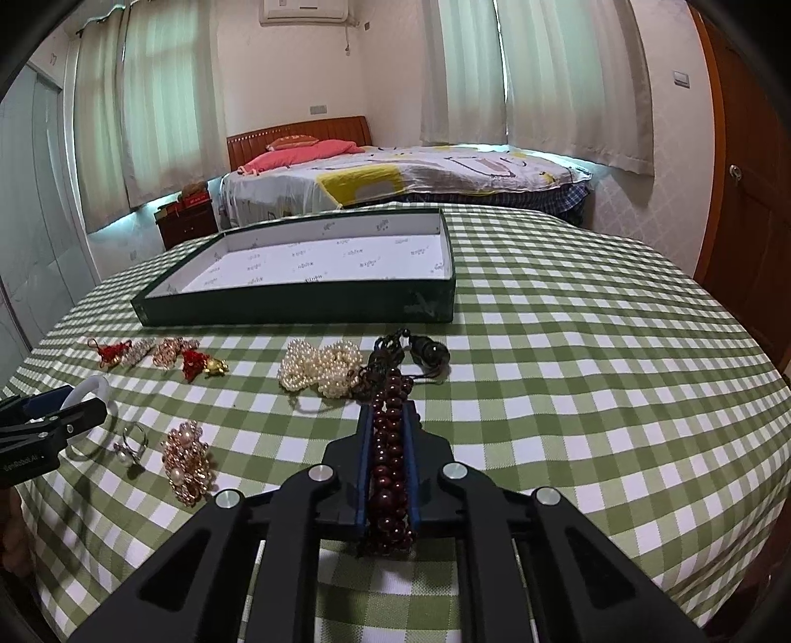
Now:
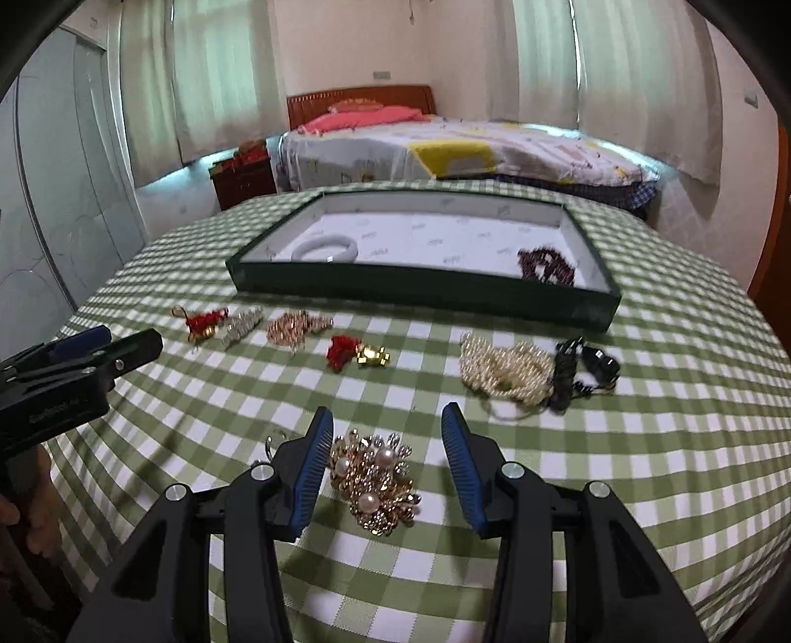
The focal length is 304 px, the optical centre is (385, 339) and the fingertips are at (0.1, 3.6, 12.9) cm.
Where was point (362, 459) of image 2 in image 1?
[174, 441]
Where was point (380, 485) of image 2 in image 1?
[183, 462]
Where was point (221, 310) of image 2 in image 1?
[127, 341]
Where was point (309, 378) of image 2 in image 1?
[169, 388]
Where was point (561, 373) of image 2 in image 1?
[373, 365]
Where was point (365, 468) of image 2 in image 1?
[176, 449]
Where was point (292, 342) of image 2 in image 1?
[167, 362]
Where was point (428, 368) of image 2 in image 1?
[256, 373]
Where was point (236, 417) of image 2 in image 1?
[119, 421]
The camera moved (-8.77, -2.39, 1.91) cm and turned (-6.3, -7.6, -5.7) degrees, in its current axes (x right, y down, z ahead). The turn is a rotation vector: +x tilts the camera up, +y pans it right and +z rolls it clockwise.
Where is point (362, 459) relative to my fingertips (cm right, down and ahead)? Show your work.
In image 1: (174, 441)
Lens distortion: too large to triangulate
Depth ≈ 12.6 cm
Right of the camera ≈ -1.0 cm
Down from the camera ≈ 5.2 cm
From the fingertips = (right, down, depth) - fingertips = (-1.0, 5.2, 12.6) - (0.1, 3.6, 12.9) = (-1.1, 1.6, -0.3) cm
Between the fingers? maybe
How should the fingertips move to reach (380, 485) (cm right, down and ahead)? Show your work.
In image 1: (183, 462)
Lens distortion: too large to triangulate
Depth ≈ 11.9 cm
Right of the camera ≈ -0.2 cm
Down from the camera ≈ 6.2 cm
From the fingertips = (right, down, depth) - fingertips = (-0.2, 6.2, 11.9) - (0.1, 3.6, 12.9) = (-0.3, 2.6, -1.0) cm
Between the fingers? no
